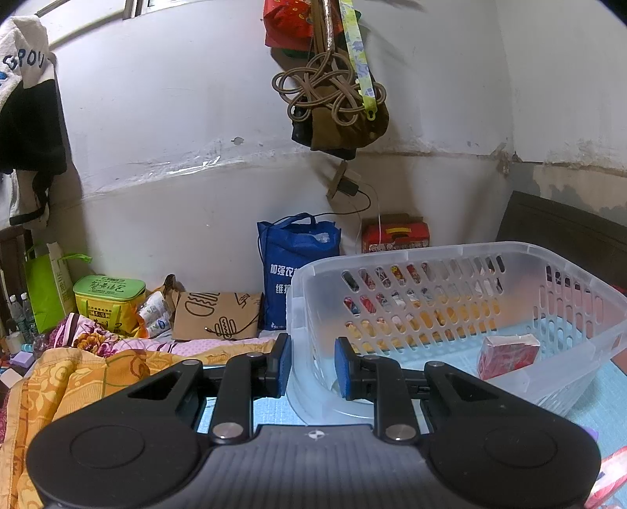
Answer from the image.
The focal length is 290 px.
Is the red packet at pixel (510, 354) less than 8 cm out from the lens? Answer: No.
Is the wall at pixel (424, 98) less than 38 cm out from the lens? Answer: No.
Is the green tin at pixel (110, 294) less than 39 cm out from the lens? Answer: No.
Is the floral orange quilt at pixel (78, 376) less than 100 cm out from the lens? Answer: Yes.
